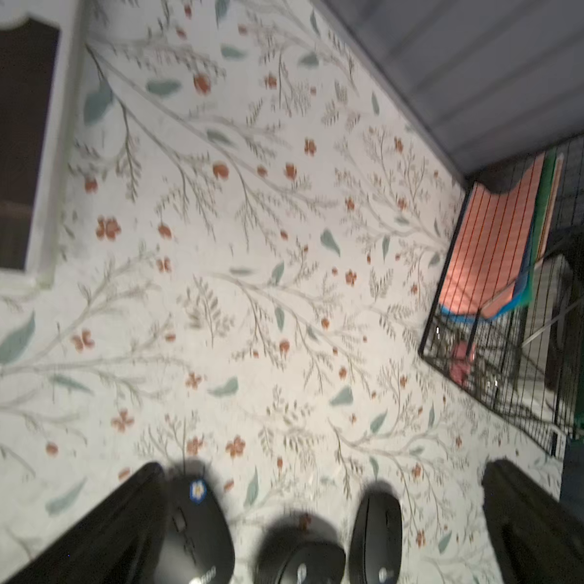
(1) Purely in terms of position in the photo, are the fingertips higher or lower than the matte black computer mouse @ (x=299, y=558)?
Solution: In the photo, the fingertips appear higher than the matte black computer mouse @ (x=299, y=558).
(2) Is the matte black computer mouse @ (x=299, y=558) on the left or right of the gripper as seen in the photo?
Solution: For the matte black computer mouse @ (x=299, y=558), it's left.
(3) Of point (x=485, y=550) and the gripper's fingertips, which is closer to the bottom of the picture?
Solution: Point (x=485, y=550) is closer to the bottom edge than the gripper's fingertips.
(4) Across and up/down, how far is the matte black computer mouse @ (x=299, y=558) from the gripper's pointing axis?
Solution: In the gripper's own frame, pointing the fingers straight at the matte black computer mouse @ (x=299, y=558) calls for a shift of 0.8 in left and 9.2 in down.
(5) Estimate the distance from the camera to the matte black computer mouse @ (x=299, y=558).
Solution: Depth: 11.2 in.
